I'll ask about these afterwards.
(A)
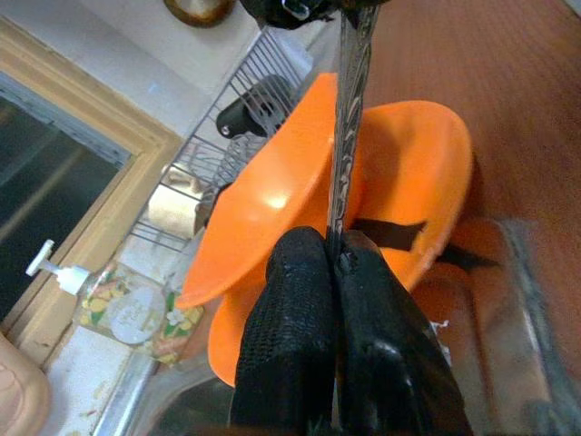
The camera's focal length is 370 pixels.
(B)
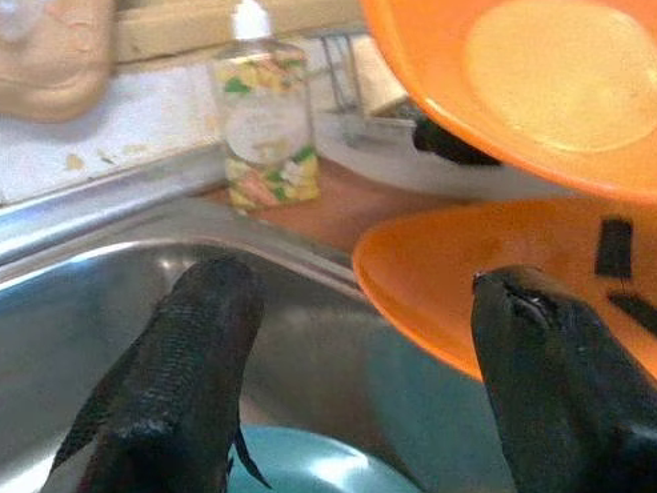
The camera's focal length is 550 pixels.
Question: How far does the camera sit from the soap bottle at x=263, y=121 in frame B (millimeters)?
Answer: The camera is 410 millimeters from the soap bottle at x=263, y=121 in frame B.

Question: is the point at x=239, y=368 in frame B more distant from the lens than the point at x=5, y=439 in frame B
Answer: no

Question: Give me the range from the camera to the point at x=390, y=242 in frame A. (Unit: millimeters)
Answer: 193 millimeters or so.

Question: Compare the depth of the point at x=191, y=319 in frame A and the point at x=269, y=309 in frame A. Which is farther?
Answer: It's the point at x=191, y=319 in frame A.

